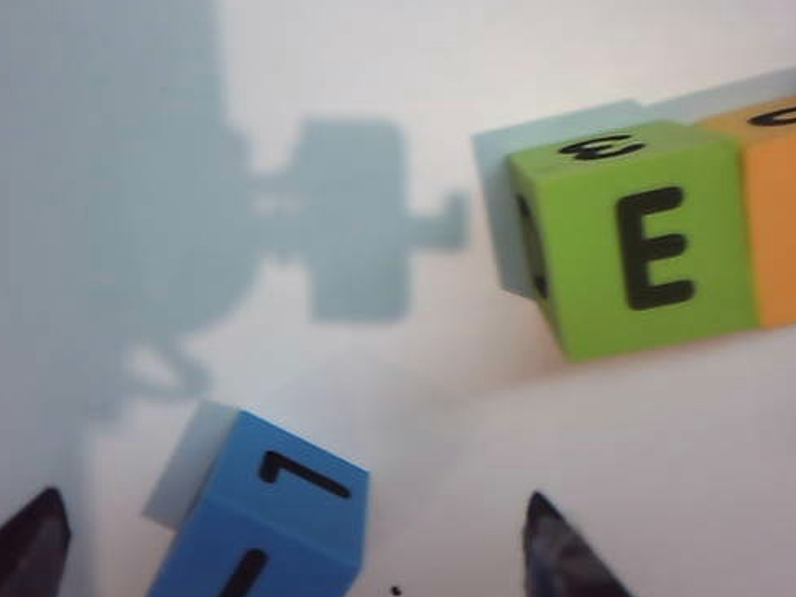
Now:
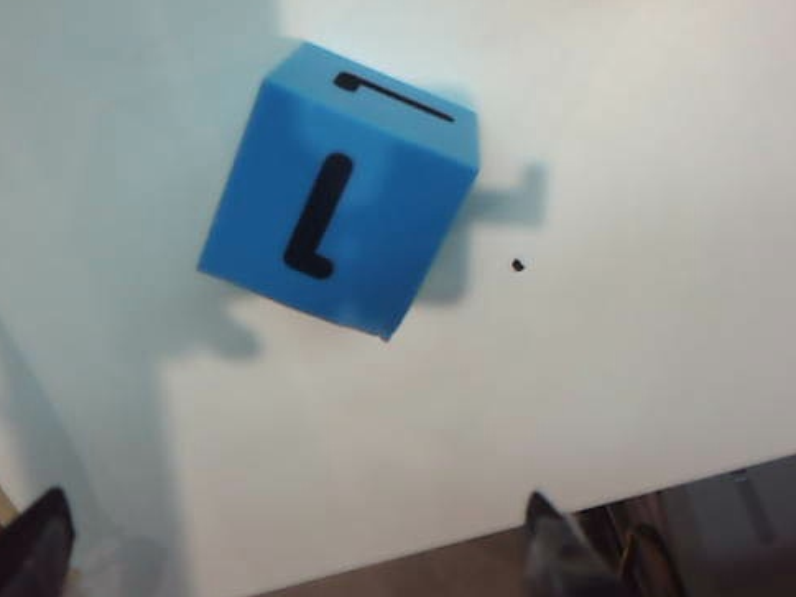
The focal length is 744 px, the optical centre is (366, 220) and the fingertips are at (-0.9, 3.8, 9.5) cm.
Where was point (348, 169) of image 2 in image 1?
[262, 562]
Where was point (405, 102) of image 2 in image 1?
[313, 481]
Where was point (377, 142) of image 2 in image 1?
[286, 545]
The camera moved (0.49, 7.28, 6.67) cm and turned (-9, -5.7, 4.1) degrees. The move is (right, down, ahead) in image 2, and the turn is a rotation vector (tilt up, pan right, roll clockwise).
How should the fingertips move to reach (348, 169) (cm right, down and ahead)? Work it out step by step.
Match in image 1: (262, 562)
Lens distortion: small
Without the rotation = (262, 562) rotated by (9, 5.7, -4.1) degrees = (360, 431)
Shift in y = 431 - 169 = 262 px
Pixels from centre = 431 - 220 = 211 px
Depth = (focal length * move down - pixels from centre * move ahead) / shift = (744 * 7.28 - 211 * 6.67) / 262 = (5416.32 - 1407.37) / 262 = 4008.95 / 262 = 15.3 cm
Right of the camera = (x - centre x) * depth / focal length = (348 - 366) * 15.3 / 744 = -0.4 cm
Down from the camera = (y - centre y) * depth / focal length = (169 - 220) * 15.3 / 744 = -1.0 cm
Offset = (right, down, depth) - fingertips = (-0.4, -1.0, 15.3) - (-0.9, 3.8, 9.5) = (0.5, -4.8, 5.8) cm
Is that point where the fingertips would close? no
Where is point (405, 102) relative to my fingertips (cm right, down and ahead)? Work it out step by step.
Match in image 1: (313, 481)
Lens distortion: small
Without the rotation = (313, 481) rotated by (9, 5.7, -4.1) degrees = (402, 356)
Shift in y = 356 - 102 = 254 px
Pixels from centre = 356 - 220 = 136 px
Depth = (focal length * move down - pixels from centre * move ahead) / shift = (744 * 7.28 - 136 * 6.67) / 254 = (5416.32 - 907.12) / 254 = 4509.2 / 254 = 17.8 cm
Right of the camera = (x - centre x) * depth / focal length = (405 - 366) * 17.8 / 744 = 0.9 cm
Down from the camera = (y - centre y) * depth / focal length = (102 - 220) * 17.8 / 744 = -2.8 cm
Offset = (right, down, depth) - fingertips = (0.9, -2.8, 17.8) - (-0.9, 3.8, 9.5) = (1.8, -6.6, 8.3) cm
Is that point where the fingertips would close? no
